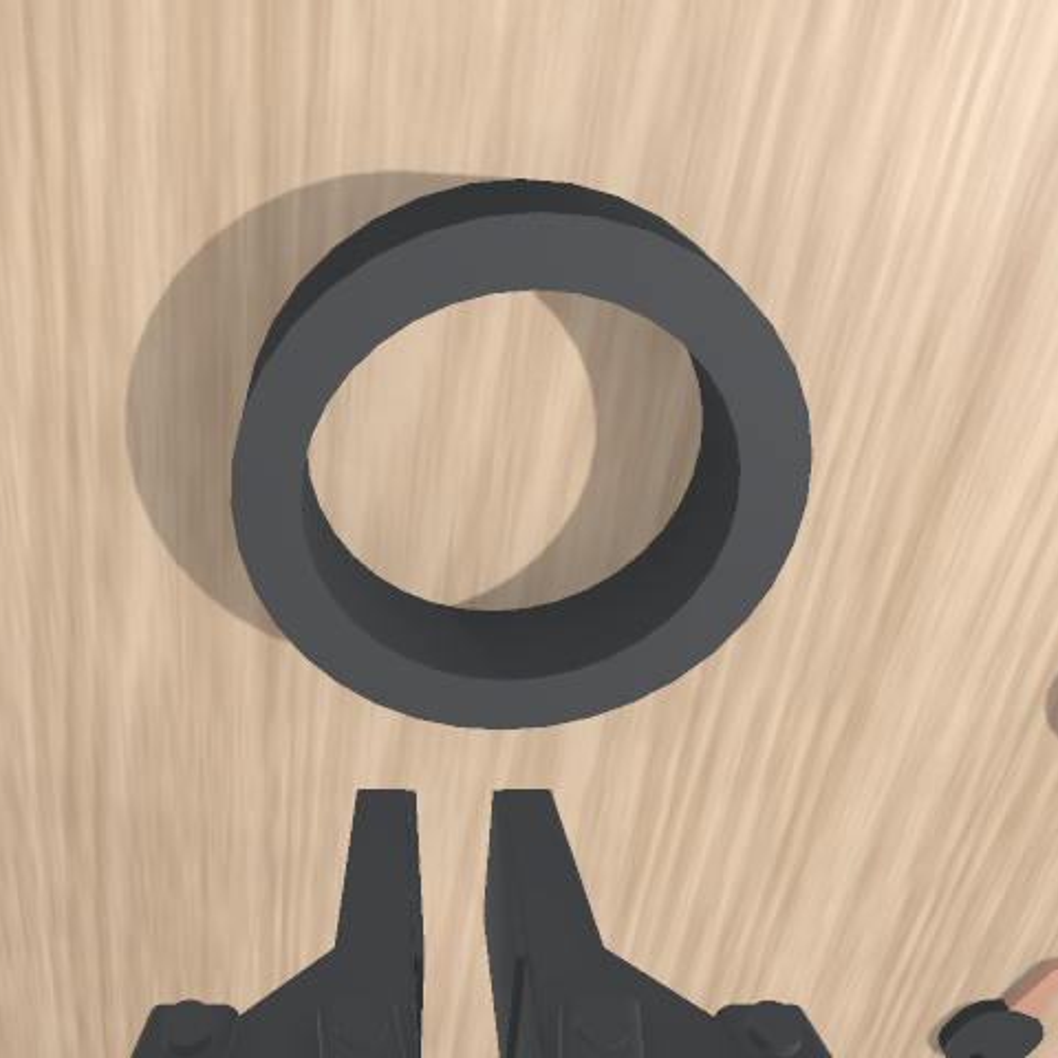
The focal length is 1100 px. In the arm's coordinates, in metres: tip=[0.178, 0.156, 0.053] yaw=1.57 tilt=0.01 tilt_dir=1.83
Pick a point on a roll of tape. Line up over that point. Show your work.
Roll of tape: pixel (594, 624)
Going straight down, the gripper lands at: (415, 480)
Gap right in the picture ~ 0.036 m
Gap up in the picture ~ -0.025 m
Picture right, in the arm's axes = (cos(yaw), sin(yaw)) = (cos(1.57), sin(1.57)) = (0.001, 1.000)
Picture up, in the arm's axes = (-sin(yaw), cos(yaw)) = (-1.000, 0.001)
Move = gap right * picture right + gap up * picture up = 0.036 * (0.001, 1.000) + (-0.025) * (-1.000, 0.001) = (0.025, 0.036) m
New position = tip + move = (0.178, 0.156) + (0.025, 0.036) = (0.203, 0.192) m
Distance to move = sqrt(0.025**2 + 0.036**2) = 0.044 m
Lined up before the move (within 0.02 m)? 0.044 >= 0.02, so no
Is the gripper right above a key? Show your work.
Key: pixel (1006, 1019)
Going straight down, the gripper lands at: (415, 480)
Gap right in the picture ~ 0.160 m
Gap up in the picture ~ -0.157 m
Picture right, in the arm's axes = (cos(yaw), sin(yaw)) = (cos(1.57), sin(1.57)) = (0.001, 1.000)
Picture up, in the arm's axes = (-sin(yaw), cos(yaw)) = (-1.000, 0.001)
Move = gap right * picture right + gap up * picture up = 0.160 * (0.001, 1.000) + (-0.157) * (-1.000, 0.001) = (0.157, 0.160) m
New position = tip + move = (0.178, 0.156) + (0.157, 0.160) = (0.335, 0.316) m
Distance to move = sqrt(0.157**2 + 0.160**2) = 0.224 m
Lined up (within 0.02 m)? 0.224 >= 0.02, so no
